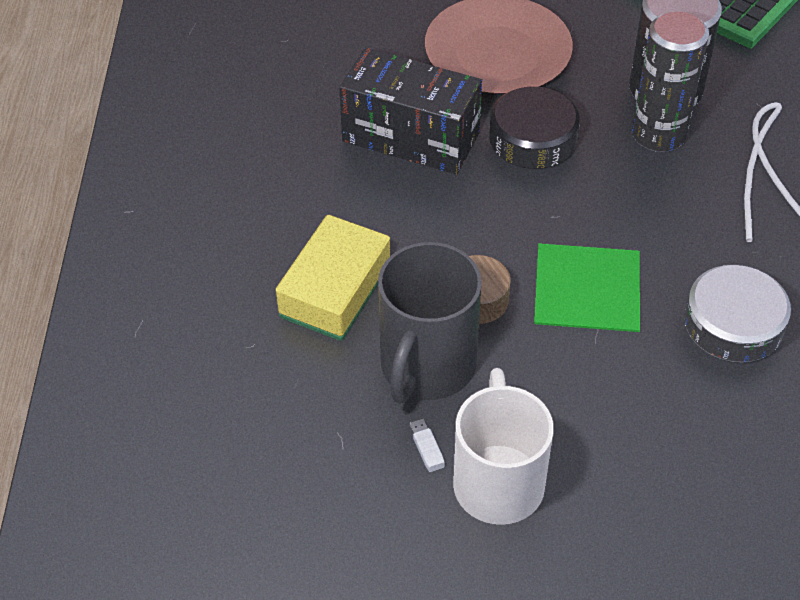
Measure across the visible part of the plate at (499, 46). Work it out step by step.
Real size ≈ 14.8 cm
Endpoints: (425, 46), (571, 46)
Size in pixels = 571 − 425 = 146 px
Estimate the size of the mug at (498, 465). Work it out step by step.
Real size ≈ 10.6 cm
Endpoints: (491, 522), (510, 387)
Size in pixels = √((510 − 491)² + (522 − 387)²) = 136 px
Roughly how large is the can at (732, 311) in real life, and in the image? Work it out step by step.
Real size ≈ 8.4 cm
Endpoints: (689, 297), (785, 329)
Size in pixels = √((785 − 689)² + (329 − 297)²) = 101 px
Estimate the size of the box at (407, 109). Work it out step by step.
Real size ≈ 14.0 cm
Endpoints: (339, 91), (479, 129)
Size in pixels = √((479 − 339)² + (129 − 91)²) = 145 px
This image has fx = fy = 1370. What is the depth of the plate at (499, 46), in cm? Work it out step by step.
Depth = focal length × real size / size in pixels = 1370 × 14.8 / 146 = 138.9 cm
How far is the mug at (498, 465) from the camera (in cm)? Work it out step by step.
Depth = focal length × real size / size in pixels = 1370 × 10.6 / 136 = 106.8 cm
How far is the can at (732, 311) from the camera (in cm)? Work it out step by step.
Depth = focal length × real size / size in pixels = 1370 × 8.4 / 101 = 113.9 cm
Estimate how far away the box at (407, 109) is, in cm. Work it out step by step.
Depth = focal length × real size / size in pixels = 1370 × 14.0 / 145 = 132.3 cm
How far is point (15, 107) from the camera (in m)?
2.544
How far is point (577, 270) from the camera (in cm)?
121.9
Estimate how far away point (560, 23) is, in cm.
140.8
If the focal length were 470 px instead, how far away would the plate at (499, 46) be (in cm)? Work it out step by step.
Depth = focal length × real size / size in pixels = 470 × 14.8 / 146 = 47.6 cm
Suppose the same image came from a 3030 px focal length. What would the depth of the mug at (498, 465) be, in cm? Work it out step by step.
Depth = focal length × real size / size in pixels = 3030 × 10.6 / 136 = 236.2 cm
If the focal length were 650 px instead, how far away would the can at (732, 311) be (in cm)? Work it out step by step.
Depth = focal length × real size / size in pixels = 650 × 8.4 / 101 = 54.1 cm
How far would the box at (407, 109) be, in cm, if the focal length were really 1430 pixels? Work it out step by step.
Depth = focal length × real size / size in pixels = 1430 × 14.0 / 145 = 138.1 cm
